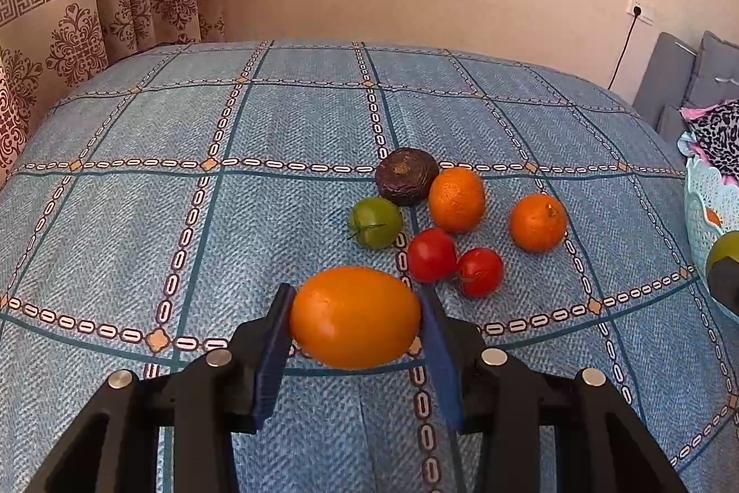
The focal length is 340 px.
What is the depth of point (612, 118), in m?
0.346
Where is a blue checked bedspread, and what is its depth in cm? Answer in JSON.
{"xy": [195, 178], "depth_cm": 21.9}
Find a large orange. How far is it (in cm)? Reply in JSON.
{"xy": [352, 318], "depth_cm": 9.9}
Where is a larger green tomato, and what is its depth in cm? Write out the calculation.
Pixel: (374, 220)
Endpoints: (352, 207), (397, 236)
Size in pixels = sqrt((397 - 352)^2 + (236 - 207)^2) = 54 px
True size: about 2.9 cm
Distance from the camera = focal length * true size / size in pixels = 340 * 2.9 / 54 = 18.3 cm
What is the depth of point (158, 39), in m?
0.603
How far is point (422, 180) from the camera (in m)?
0.209
